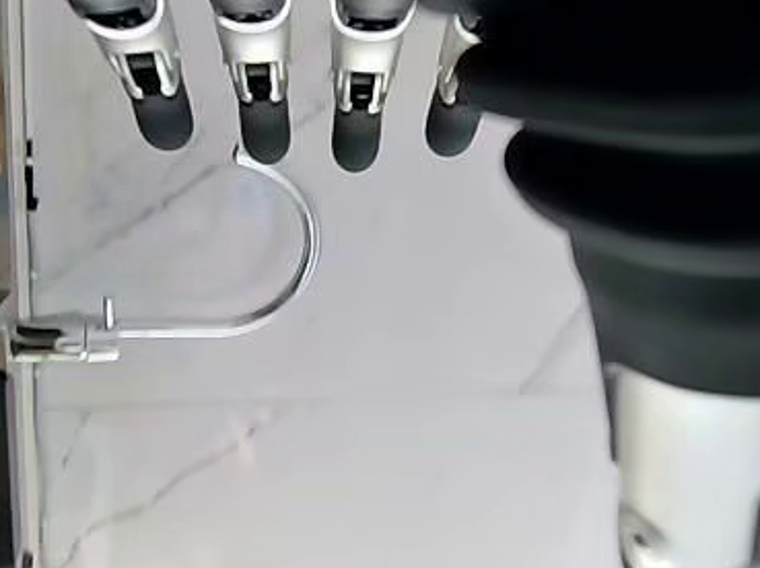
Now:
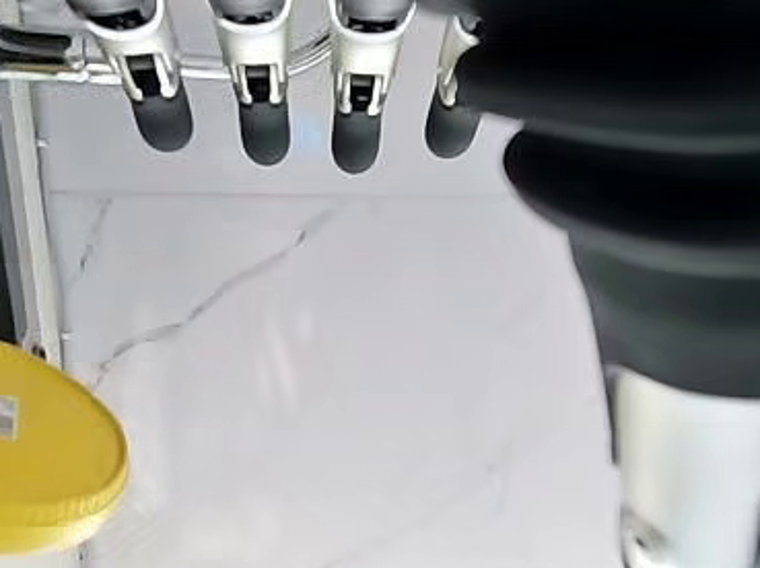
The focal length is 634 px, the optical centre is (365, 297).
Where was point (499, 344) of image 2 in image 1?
[421, 506]
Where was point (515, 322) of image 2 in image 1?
[435, 487]
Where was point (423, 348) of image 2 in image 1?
[356, 513]
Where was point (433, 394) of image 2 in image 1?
[365, 550]
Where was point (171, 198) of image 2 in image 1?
[143, 407]
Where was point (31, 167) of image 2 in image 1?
[28, 396]
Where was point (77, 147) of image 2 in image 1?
[66, 373]
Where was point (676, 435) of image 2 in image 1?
on the gripper
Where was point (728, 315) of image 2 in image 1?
on the gripper
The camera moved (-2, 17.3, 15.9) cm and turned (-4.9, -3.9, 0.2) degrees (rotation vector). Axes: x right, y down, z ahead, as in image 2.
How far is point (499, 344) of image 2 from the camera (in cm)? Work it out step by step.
In image 1: (421, 506)
Lens distortion: small
Without the rotation = (421, 506) rotated by (4.9, 3.9, -0.2) degrees = (464, 449)
Parallax in y = 449 - 344 = 105 px
Pixels from centre = 449 - 297 = 152 px
Depth = (focal length · move down - pixels from centre · move ahead) / parallax = (634 · 17.3 - 152 · 15.9) / 105 = (10968.2 - 2416.8) / 105 = 8551.4 / 105 = 81.4 cm
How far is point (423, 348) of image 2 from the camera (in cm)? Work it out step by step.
In image 1: (356, 513)
Lens distortion: small
Without the rotation = (356, 513) rotated by (4.9, 3.9, -0.2) degrees = (400, 454)
Parallax in y = 454 - 348 = 106 px
Pixels from centre = 454 - 297 = 157 px
Depth = (focal length · move down - pixels from centre · move ahead) / parallax = (634 · 17.3 - 157 · 15.9) / 106 = (10968.2 - 2496.3) / 106 = 8471.9 / 106 = 79.9 cm
